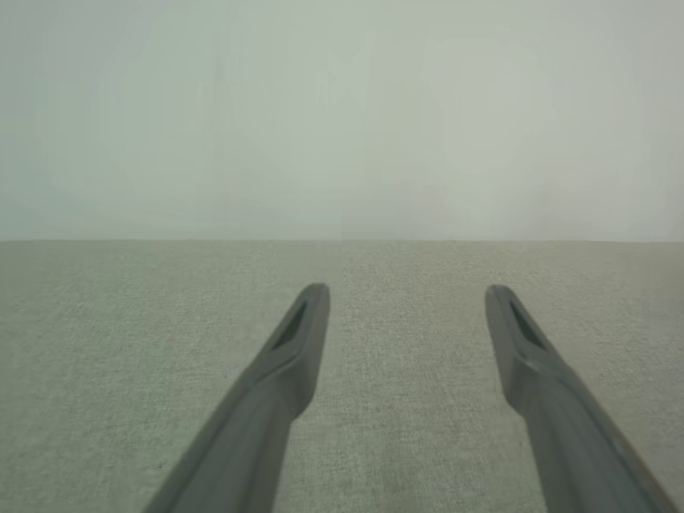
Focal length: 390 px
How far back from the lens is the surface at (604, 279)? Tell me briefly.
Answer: The camera is separated from the surface at (604, 279) by 0.330 m.
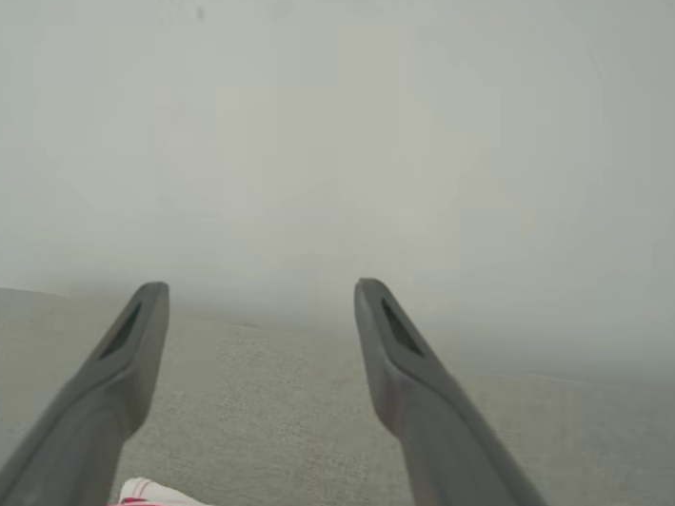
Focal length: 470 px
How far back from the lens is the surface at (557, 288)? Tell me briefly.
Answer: The camera is separated from the surface at (557, 288) by 0.466 m.
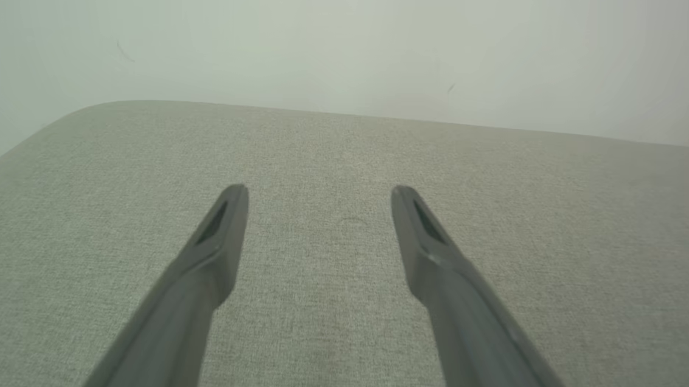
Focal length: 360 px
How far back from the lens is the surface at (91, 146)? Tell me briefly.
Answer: The camera is separated from the surface at (91, 146) by 0.340 m.
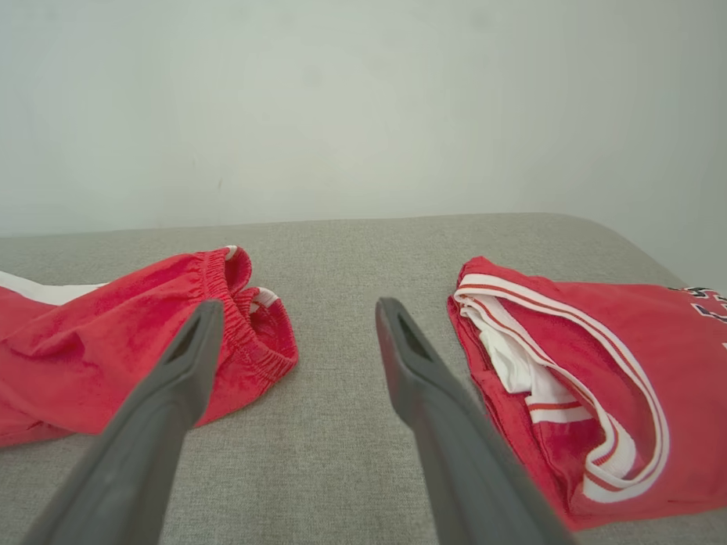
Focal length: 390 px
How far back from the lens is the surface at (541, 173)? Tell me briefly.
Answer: The camera is separated from the surface at (541, 173) by 0.658 m.
